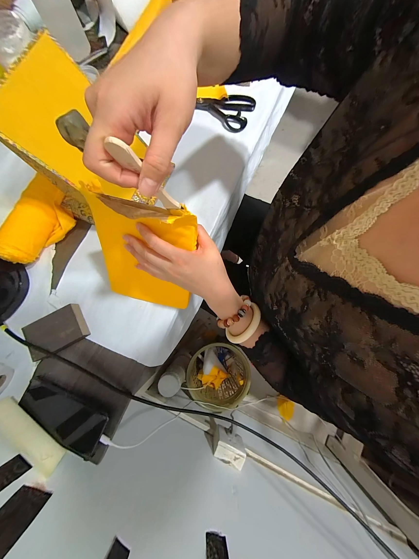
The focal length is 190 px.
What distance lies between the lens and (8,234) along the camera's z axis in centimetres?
36.2

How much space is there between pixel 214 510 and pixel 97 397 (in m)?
0.34

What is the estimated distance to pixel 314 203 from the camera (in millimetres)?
243

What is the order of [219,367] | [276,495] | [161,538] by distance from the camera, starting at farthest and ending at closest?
[219,367], [276,495], [161,538]

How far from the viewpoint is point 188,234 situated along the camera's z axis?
0.28 m

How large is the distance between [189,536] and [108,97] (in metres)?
0.61

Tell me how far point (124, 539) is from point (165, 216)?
1.552ft

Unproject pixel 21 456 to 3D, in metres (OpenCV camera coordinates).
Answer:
(-0.313, 0.294, 0.318)

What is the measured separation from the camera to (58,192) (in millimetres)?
384

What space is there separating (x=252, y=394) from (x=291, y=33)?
1232 mm

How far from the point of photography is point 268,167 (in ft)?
4.17

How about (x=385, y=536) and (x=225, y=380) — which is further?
(x=225, y=380)

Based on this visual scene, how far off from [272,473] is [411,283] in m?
0.74

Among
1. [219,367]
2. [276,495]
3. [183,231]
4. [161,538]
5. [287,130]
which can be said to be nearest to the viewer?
[183,231]

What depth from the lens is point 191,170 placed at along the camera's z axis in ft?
1.46

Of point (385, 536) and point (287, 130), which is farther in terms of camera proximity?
point (287, 130)

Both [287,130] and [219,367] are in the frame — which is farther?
[287,130]

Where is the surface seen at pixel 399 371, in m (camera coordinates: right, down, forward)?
(0.151, 0.074, 0.153)

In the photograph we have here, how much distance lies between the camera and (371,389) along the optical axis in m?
0.17

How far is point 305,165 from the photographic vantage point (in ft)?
0.83

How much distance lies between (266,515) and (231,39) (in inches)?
32.95

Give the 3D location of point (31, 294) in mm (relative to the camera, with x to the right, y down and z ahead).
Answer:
(-373, 31, 402)

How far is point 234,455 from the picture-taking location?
54.3 centimetres
